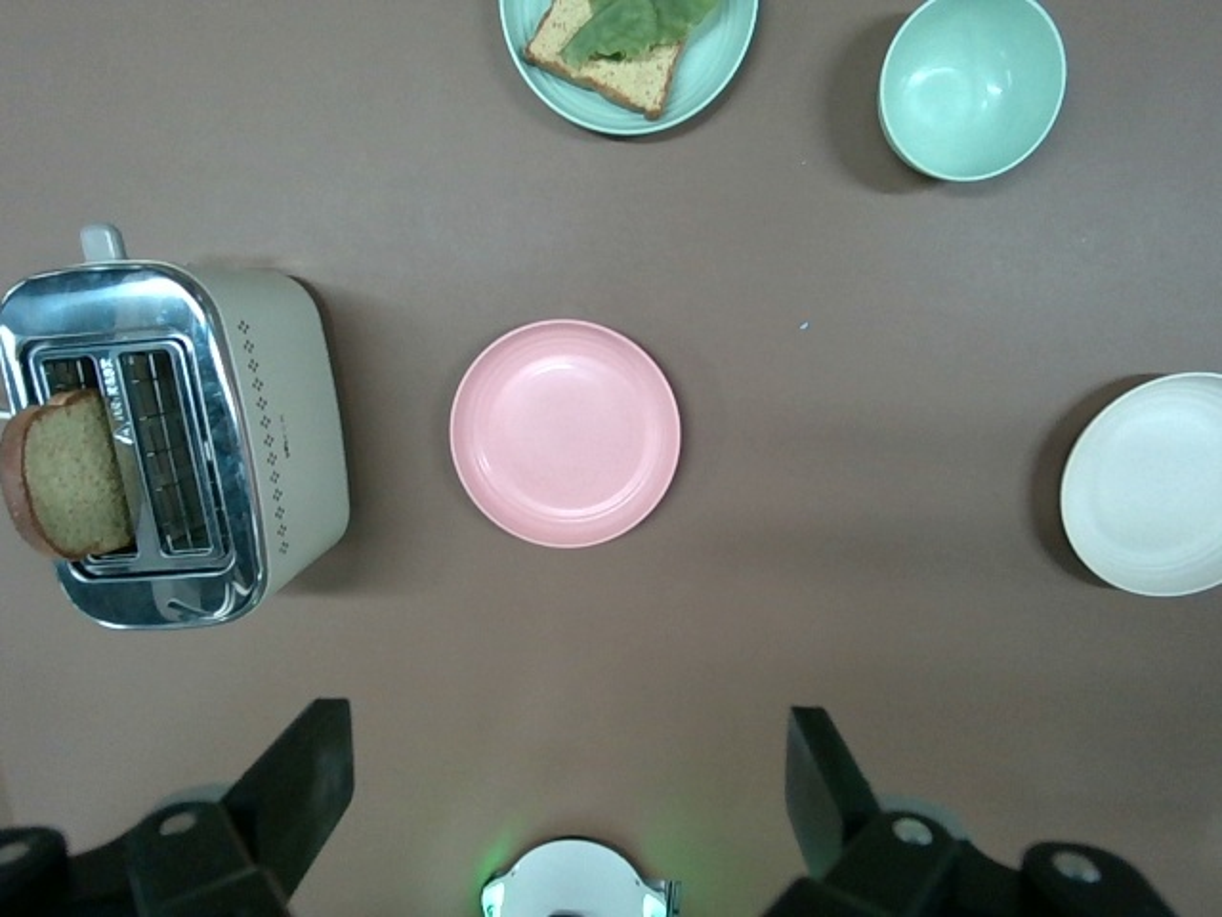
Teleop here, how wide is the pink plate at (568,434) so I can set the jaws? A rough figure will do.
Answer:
Roughly 20 cm.
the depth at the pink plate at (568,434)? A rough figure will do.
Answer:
Roughly 66 cm.
